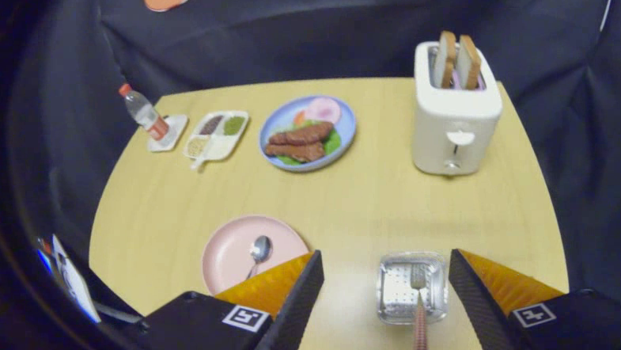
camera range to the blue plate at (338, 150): 460 millimeters
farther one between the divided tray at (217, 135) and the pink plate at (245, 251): The divided tray
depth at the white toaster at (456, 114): 270 millimeters
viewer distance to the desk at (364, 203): 417 millimeters
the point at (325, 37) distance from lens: 611 millimeters
